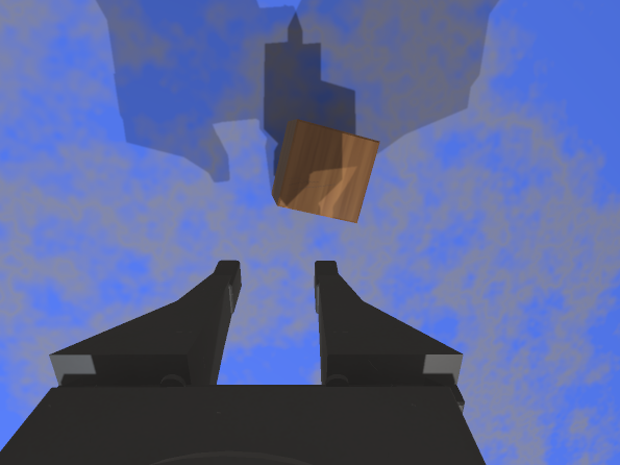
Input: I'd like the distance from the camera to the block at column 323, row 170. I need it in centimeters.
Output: 16.2 cm
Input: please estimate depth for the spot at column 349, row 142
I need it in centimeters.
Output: 16.1 cm
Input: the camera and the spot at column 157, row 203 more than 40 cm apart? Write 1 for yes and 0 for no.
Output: 0
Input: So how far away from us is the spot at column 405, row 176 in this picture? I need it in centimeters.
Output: 20.8 cm
